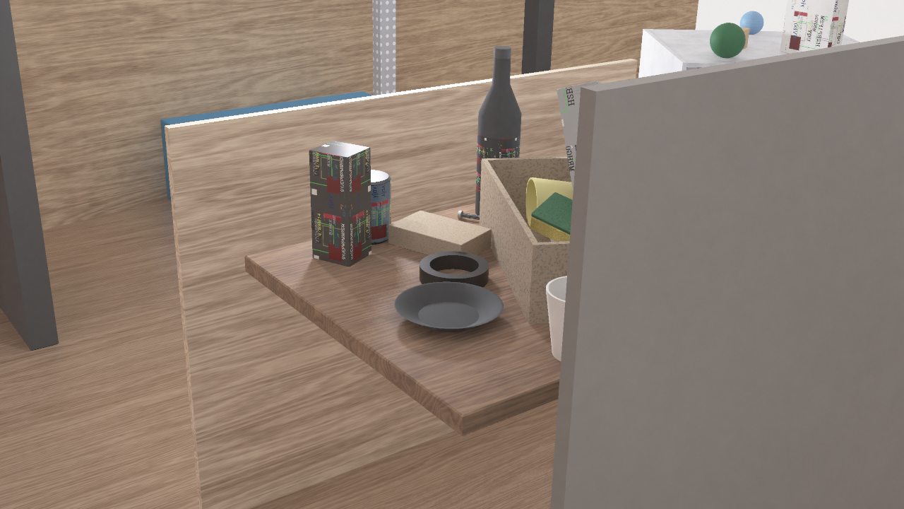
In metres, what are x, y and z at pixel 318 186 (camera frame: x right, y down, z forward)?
(-0.207, -0.106, 1.557)

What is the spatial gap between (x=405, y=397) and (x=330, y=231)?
811 mm

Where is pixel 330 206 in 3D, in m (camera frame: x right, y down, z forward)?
(-0.190, -0.074, 1.560)

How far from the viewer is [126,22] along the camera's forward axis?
11.774ft

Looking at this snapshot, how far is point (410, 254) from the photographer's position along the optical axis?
1635 mm

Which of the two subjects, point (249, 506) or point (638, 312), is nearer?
point (638, 312)

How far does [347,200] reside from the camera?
154.0 centimetres

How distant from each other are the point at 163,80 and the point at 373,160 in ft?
6.622

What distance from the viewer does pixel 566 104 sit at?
1.478m

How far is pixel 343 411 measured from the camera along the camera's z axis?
2.197 meters

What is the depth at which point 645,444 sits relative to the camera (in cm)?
109.1

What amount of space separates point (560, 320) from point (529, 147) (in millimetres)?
1048

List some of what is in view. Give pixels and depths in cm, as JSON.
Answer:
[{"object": "box", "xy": [340, 202], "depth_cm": 154.7}, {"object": "plate", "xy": [448, 306], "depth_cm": 144.8}]

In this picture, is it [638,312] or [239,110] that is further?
[239,110]

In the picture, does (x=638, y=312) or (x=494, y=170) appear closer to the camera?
(x=638, y=312)

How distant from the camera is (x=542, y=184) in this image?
5.325ft

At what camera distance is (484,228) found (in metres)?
1.657

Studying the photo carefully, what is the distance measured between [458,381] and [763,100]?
502mm
